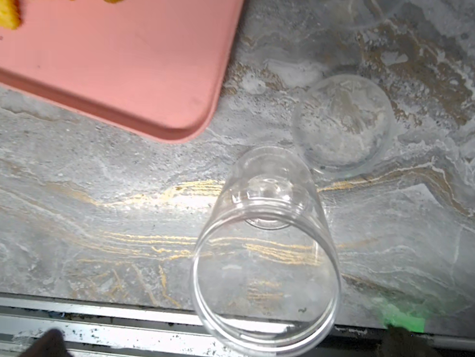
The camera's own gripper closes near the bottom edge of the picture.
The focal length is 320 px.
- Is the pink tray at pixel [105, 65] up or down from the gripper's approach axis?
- Up.
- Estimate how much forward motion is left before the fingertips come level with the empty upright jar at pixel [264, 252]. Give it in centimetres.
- 13.9 cm.
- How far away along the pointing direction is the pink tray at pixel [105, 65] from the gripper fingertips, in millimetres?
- 181 mm.
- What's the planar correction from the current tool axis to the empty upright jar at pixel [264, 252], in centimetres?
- Right 2.6 cm, down 8.5 cm.
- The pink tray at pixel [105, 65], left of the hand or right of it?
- Left.
